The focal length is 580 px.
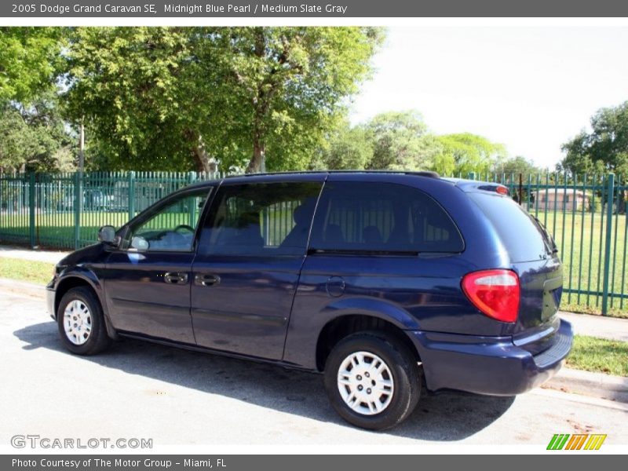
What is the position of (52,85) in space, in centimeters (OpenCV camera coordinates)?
(-902, -518, 1983)

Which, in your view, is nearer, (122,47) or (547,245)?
(547,245)

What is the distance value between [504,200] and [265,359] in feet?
7.78

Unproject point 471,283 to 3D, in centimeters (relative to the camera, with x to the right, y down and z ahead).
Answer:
(107, 33, 389)

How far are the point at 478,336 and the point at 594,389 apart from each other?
2160 mm

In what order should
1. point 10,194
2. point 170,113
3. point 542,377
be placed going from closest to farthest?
1. point 542,377
2. point 10,194
3. point 170,113

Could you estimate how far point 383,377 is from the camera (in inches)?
167

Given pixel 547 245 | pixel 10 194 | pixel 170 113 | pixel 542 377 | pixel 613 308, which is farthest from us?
pixel 170 113

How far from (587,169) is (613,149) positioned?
647 cm

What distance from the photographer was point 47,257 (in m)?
14.8

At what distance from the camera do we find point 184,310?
526 cm

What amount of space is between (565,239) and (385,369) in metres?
23.5

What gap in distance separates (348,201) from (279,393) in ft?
6.13

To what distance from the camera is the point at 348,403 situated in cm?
437

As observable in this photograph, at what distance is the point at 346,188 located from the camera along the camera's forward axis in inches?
185

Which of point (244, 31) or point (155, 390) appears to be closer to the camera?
point (155, 390)

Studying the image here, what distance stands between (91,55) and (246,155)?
11729mm

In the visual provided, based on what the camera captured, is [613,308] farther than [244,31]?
No

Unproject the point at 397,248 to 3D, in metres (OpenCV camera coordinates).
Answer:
(0.62, 0.10, 4.28)

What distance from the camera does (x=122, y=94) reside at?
64.8 feet

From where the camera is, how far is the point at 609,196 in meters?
8.36

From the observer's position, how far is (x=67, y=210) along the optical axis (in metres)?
15.7

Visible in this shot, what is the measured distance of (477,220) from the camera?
407cm
